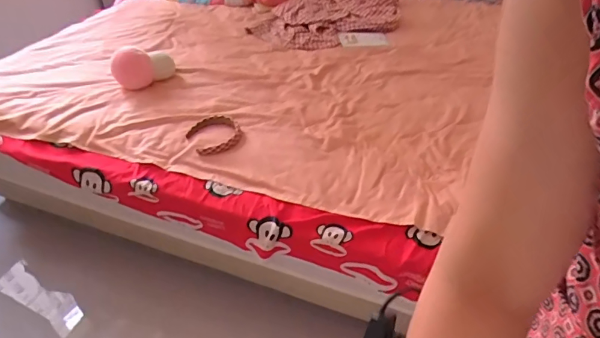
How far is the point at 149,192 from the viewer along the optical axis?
1.222 m

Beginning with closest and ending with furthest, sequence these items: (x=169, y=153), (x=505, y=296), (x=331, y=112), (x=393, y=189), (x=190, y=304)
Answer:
(x=505, y=296)
(x=393, y=189)
(x=169, y=153)
(x=331, y=112)
(x=190, y=304)

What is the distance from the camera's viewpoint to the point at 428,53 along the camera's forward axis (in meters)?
1.812

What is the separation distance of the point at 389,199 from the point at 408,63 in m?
0.811

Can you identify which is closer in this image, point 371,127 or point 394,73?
point 371,127

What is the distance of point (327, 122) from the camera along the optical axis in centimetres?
137.5

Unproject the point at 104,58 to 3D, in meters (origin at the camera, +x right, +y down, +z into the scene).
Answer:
(-0.773, -0.436, 1.699)

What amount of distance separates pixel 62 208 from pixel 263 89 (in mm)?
856

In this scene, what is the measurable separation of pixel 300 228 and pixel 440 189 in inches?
15.15

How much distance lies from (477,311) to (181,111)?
1.228 metres

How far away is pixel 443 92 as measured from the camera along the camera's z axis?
152.2 cm

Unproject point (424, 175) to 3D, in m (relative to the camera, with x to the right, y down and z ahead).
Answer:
(0.341, 0.017, 1.183)

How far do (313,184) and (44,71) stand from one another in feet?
3.969

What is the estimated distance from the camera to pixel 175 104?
143.1 centimetres

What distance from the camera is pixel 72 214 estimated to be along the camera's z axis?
156.7cm

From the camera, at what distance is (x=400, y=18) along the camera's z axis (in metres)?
1.964

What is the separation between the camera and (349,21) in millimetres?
1949

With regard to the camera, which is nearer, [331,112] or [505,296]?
[505,296]

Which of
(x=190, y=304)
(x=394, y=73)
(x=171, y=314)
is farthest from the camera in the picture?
(x=171, y=314)

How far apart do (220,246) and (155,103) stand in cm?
55.0

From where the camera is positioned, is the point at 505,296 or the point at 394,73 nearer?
the point at 505,296

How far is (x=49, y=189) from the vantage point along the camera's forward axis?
142.7 cm

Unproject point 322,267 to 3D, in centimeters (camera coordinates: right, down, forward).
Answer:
(5.9, 25.9, 112.8)
